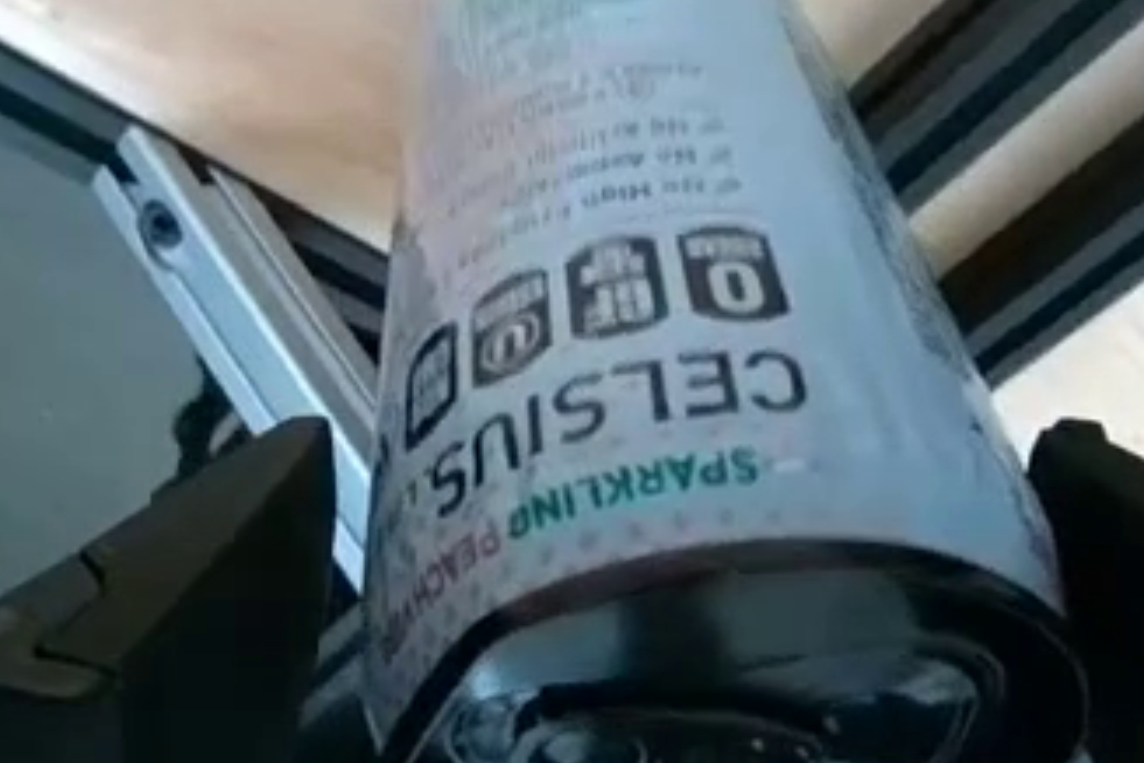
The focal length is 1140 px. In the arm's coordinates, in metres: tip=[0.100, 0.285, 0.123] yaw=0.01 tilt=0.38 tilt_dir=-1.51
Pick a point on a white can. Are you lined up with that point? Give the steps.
White can: at (655, 313)
Going straight down, the gripper lands at: (696, 474)
Gap right in the picture ≈ -0.006 m
Gap up in the picture ≈ 0.029 m
Picture right, in the arm's axes = (cos(yaw), sin(yaw)) = (cos(0.01), sin(0.01)) = (1.000, 0.010)
Picture up, in the arm's axes = (-sin(yaw), cos(yaw)) = (-0.010, 1.000)
Move = gap right × picture right + gap up × picture up = -0.006 × (1.000, 0.010) + 0.029 × (-0.010, 1.000) = (-0.006, 0.029) m
Goal = tip + move = (0.100, 0.285) + (-0.006, 0.029) = (0.094, 0.314) m
Distance to move = √((-0.006)² + 0.029²) = 0.030 m
Lined up (within 0.02 m)? 0.030 ≥ 0.02, so no
